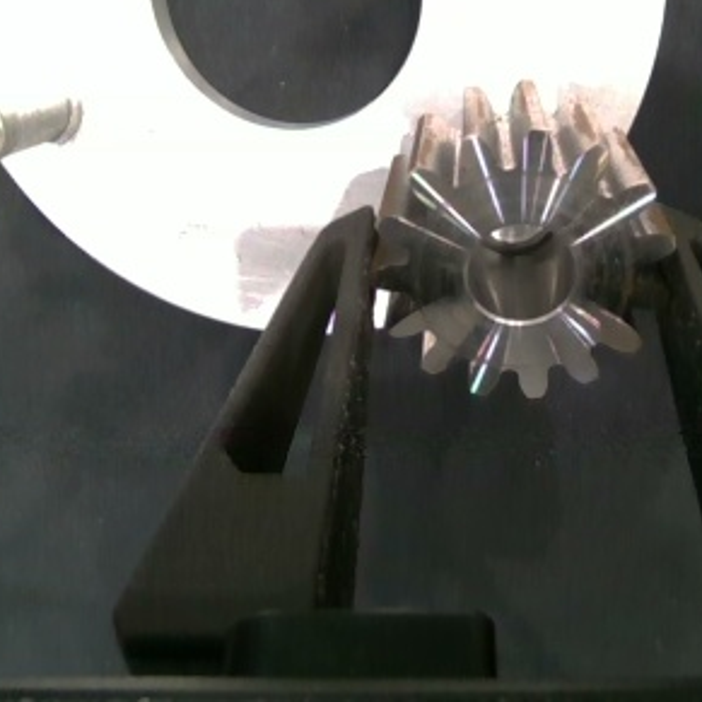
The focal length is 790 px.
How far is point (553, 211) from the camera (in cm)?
10.5
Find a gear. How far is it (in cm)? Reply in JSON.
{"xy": [519, 218], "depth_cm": 10.6}
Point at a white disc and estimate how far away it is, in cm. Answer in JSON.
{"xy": [194, 194], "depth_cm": 15.9}
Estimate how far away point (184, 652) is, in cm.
6.5
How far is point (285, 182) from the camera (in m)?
0.156
